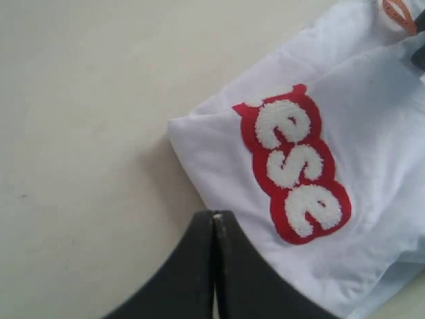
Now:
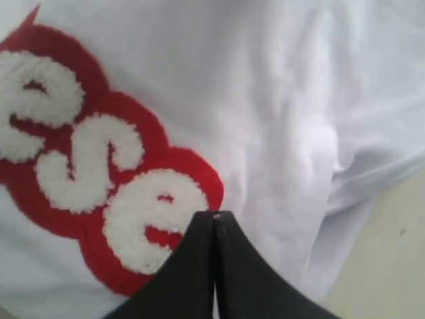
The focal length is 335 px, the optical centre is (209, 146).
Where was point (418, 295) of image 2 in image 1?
out of view
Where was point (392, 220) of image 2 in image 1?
[393, 316]
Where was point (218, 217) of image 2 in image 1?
on the gripper
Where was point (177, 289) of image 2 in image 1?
on the gripper
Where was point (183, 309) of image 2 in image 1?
on the gripper
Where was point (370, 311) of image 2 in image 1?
out of view
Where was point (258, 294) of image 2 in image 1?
on the gripper
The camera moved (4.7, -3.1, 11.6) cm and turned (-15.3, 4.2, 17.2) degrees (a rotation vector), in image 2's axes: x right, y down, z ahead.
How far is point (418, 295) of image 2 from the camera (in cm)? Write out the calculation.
In image 1: out of view, so can't triangulate
Estimated depth ≈ 20.7 cm
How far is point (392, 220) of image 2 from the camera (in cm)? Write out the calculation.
In image 1: (393, 316)
Lens distortion: small
Corrected for the turn = (393, 316) rotated by (15.3, -4.2, -17.2) degrees = (376, 162)
Parallax in y = 162 − 220 = -58 px
Pixels from centre = 162 − 146 = 16 px
Depth = (focal length × move down − pixels from centre × move ahead) / parallax = (335 × (-3.1) − 16 × 11.6) / (-58) = (-1038.5 − 185.6) / (-58) = -1224.1 / (-58) = 21.1 cm
